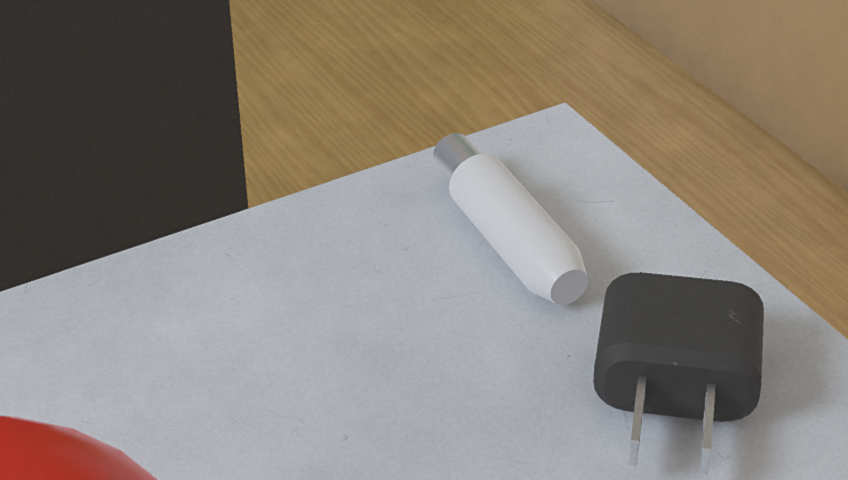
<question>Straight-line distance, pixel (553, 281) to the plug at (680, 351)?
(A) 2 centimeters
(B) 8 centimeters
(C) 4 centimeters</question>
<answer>(C) 4 centimeters</answer>
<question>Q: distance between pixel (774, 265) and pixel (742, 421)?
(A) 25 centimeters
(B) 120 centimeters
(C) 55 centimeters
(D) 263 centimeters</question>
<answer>(B) 120 centimeters</answer>
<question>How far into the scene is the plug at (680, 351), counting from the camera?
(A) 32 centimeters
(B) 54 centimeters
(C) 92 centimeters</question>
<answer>(A) 32 centimeters</answer>
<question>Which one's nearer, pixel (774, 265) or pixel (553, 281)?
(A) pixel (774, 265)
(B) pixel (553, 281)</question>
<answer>(B) pixel (553, 281)</answer>
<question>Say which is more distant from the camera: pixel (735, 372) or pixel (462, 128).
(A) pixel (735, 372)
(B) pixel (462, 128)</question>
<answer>(B) pixel (462, 128)</answer>
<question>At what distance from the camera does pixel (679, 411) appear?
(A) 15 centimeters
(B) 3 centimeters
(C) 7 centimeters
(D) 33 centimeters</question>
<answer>(D) 33 centimeters</answer>
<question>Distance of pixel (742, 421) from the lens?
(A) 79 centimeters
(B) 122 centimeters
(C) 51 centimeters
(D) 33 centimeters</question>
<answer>(D) 33 centimeters</answer>
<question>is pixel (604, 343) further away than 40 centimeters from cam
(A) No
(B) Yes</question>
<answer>(A) No</answer>
